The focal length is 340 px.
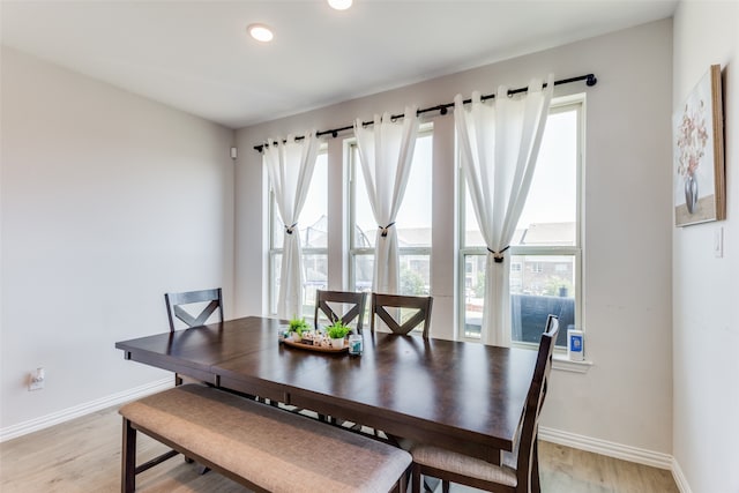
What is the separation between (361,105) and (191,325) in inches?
93.4

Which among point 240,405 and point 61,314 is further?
point 61,314

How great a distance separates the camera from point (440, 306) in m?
2.80

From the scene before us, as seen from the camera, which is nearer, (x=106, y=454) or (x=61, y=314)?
(x=106, y=454)

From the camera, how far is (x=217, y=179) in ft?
12.9

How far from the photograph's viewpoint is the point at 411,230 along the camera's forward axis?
3.04 m

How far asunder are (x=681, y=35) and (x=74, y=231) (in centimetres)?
435

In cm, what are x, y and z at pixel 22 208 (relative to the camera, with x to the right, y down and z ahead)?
(-250, -27, 248)

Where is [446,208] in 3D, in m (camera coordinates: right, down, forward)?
(0.63, -0.31, 2.81)

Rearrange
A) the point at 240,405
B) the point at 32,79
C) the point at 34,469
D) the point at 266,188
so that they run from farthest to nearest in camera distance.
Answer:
1. the point at 266,188
2. the point at 32,79
3. the point at 34,469
4. the point at 240,405

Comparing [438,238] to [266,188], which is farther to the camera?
[266,188]

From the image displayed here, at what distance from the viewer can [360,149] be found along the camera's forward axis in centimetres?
310

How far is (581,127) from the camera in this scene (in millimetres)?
2451

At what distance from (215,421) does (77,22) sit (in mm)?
2554

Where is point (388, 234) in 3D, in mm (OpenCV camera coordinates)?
(165, -100, 2971)

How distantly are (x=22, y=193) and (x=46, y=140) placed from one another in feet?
1.48

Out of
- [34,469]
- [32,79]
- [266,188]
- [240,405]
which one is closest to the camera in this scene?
[240,405]

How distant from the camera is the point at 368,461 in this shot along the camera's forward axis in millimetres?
1285

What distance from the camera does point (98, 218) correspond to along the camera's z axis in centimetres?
290

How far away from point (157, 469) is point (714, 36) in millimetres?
3661

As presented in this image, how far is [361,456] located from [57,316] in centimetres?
274

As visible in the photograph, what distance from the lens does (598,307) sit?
227cm

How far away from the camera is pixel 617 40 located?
7.35 ft
